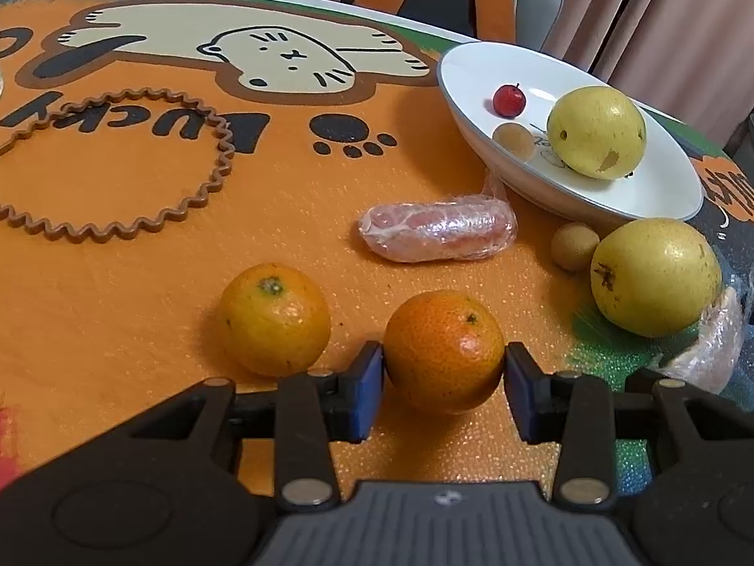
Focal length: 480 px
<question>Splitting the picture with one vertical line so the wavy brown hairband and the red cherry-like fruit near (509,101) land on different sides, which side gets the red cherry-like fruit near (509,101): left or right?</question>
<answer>right</answer>
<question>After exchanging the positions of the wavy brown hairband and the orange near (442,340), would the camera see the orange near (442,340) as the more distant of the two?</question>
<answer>yes</answer>
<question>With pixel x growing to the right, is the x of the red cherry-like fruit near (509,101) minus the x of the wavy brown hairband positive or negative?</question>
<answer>positive</answer>
